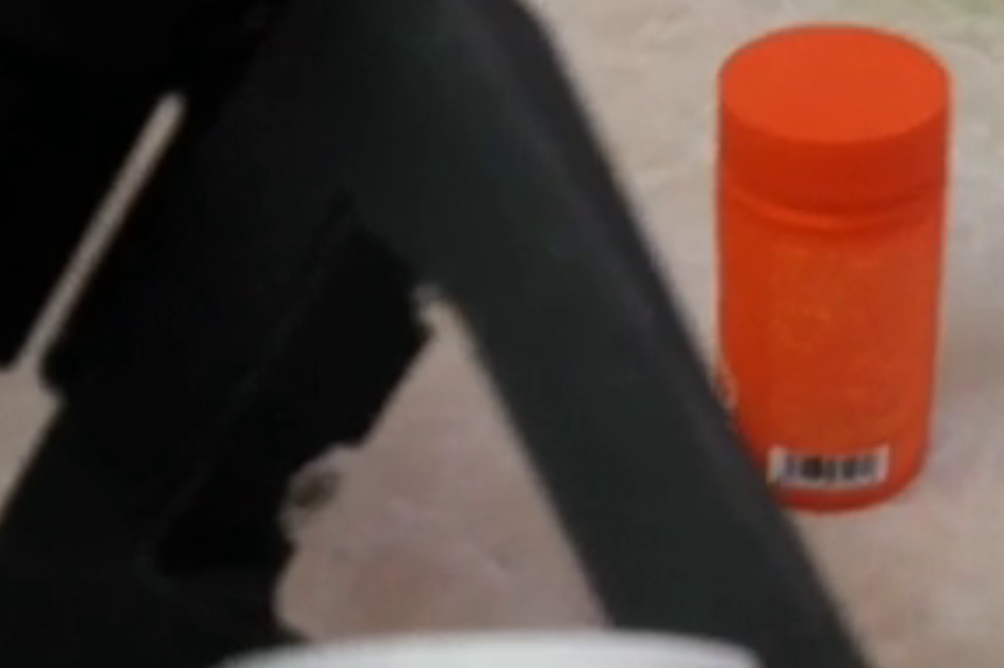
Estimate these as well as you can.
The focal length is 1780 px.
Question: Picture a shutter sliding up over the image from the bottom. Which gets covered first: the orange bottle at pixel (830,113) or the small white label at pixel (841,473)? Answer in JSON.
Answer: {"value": "the small white label"}

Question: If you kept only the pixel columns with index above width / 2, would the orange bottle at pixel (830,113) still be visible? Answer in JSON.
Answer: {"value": "yes"}

